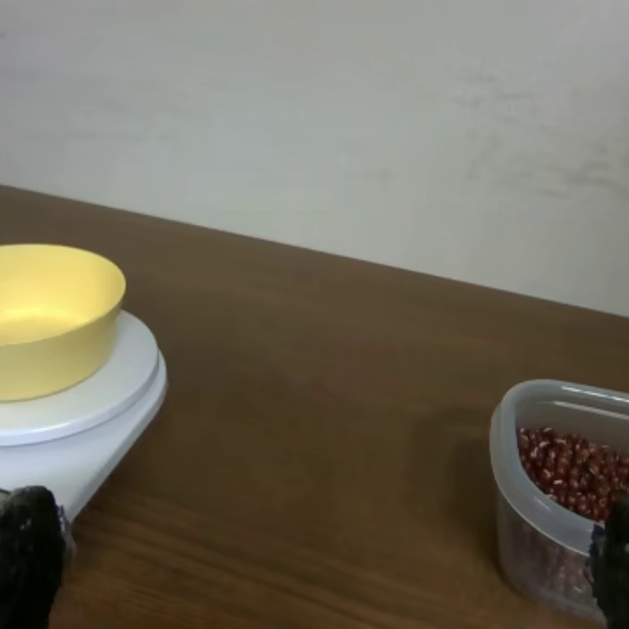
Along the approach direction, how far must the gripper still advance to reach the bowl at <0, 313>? I'd say 255 mm.
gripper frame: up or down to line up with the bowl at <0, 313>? The gripper should go down.
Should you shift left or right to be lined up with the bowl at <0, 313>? Easy: left.
